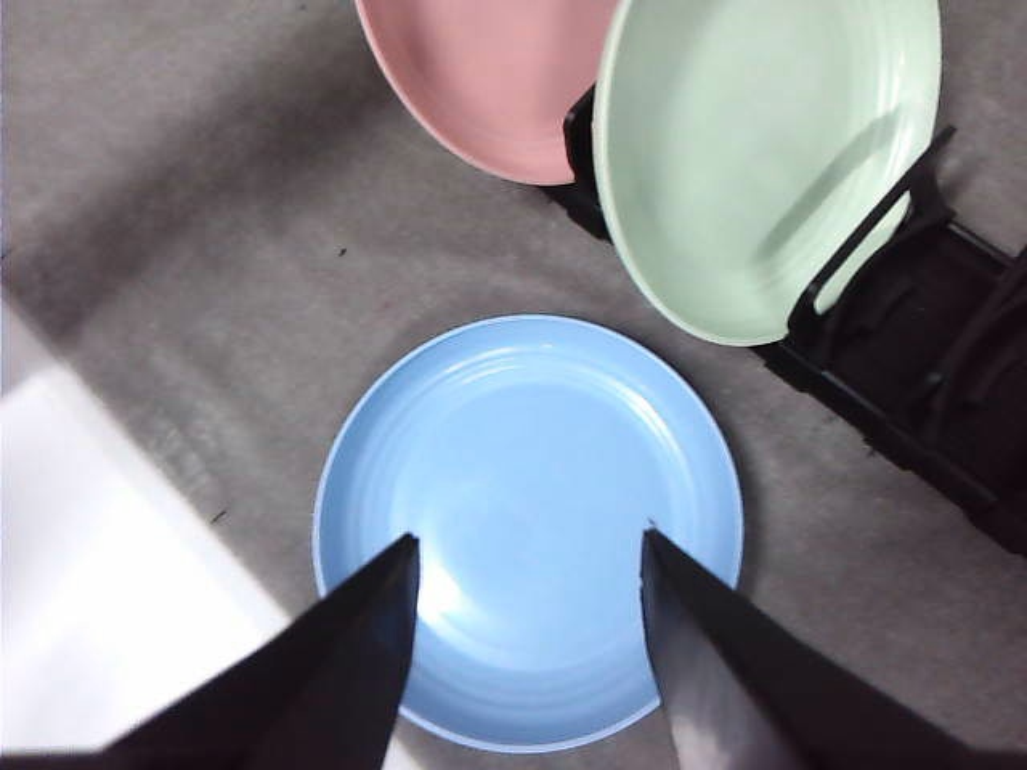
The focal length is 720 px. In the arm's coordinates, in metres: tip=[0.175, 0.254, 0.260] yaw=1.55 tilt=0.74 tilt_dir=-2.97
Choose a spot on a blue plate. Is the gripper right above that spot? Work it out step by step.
Blue plate: pixel (525, 441)
Going straight down, the gripper lands at: (606, 619)
Gap right in the image ≈ -0.039 m
Gap up in the image ≈ 0.084 m
Image right, in the arm's axes = (cos(yaw), sin(yaw)) = (cos(1.55), sin(1.55)) = (0.021, 1.000)
Image up, in the arm's axes = (-sin(yaw), cos(yaw)) = (-1.000, 0.021)
Move = gap right * image right + gap up * image up = -0.039 * (0.021, 1.000) + 0.084 * (-1.000, 0.021) = (-0.085, -0.037) m
New position = tip + move = (0.175, 0.254) + (-0.085, -0.037) = (0.090, 0.217) m
Distance to move = sqrt((-0.085)^2 + (-0.037)^2) = 0.093 m
Lined up (within 0.02 m)? 0.093 >= 0.02, so no
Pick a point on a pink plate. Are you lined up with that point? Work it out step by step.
Pink plate: pixel (490, 72)
Going straight down, the gripper lands at: (606, 619)
Gap right in the image ≈ -0.049 m
Gap up in the image ≈ 0.261 m
Image right, in the arm's axes = (cos(yaw), sin(yaw)) = (cos(1.55), sin(1.55)) = (0.021, 1.000)
Image up, in the arm's axes = (-sin(yaw), cos(yaw)) = (-1.000, 0.021)
Move = gap right * image right + gap up * image up = -0.049 * (0.021, 1.000) + 0.261 * (-1.000, 0.021) = (-0.262, -0.044) m
New position = tip + move = (0.175, 0.254) + (-0.262, -0.044) = (-0.087, 0.210) m
Distance to move = sqrt((-0.262)^2 + (-0.044)^2) = 0.266 m
Lined up (within 0.02 m)? 0.266 >= 0.02, so no
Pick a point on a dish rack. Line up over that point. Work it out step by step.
Dish rack: pixel (915, 356)
Going straight down, the gripper lands at: (606, 619)
Gap right in the image ≈ 0.153 m
Gap up in the image ≈ 0.124 m
Image right, in the arm's axes = (cos(yaw), sin(yaw)) = (cos(1.55), sin(1.55)) = (0.021, 1.000)
Image up, in the arm's axes = (-sin(yaw), cos(yaw)) = (-1.000, 0.021)
Move = gap right * image right + gap up * image up = 0.153 * (0.021, 1.000) + 0.124 * (-1.000, 0.021) = (-0.121, 0.156) m
New position = tip + move = (0.175, 0.254) + (-0.121, 0.156) = (0.054, 0.410) m
Distance to move = sqrt((-0.121)^2 + 0.156^2) = 0.197 m
Lined up to begin with (within 0.02 m)? 0.197 >= 0.02, so no
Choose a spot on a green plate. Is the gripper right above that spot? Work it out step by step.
Green plate: pixel (758, 121)
Going straight down, the gripper lands at: (606, 619)
Gap right in the image ≈ 0.078 m
Gap up in the image ≈ 0.215 m
Image right, in the arm's axes = (cos(yaw), sin(yaw)) = (cos(1.55), sin(1.55)) = (0.021, 1.000)
Image up, in the arm's axes = (-sin(yaw), cos(yaw)) = (-1.000, 0.021)
Move = gap right * image right + gap up * image up = 0.078 * (0.021, 1.000) + 0.215 * (-1.000, 0.021) = (-0.213, 0.083) m
New position = tip + move = (0.175, 0.254) + (-0.213, 0.083) = (-0.038, 0.337) m
Distance to move = sqrt((-0.213)^2 + 0.083^2) = 0.229 m
Lined up (within 0.02 m)? 0.229 >= 0.02, so no
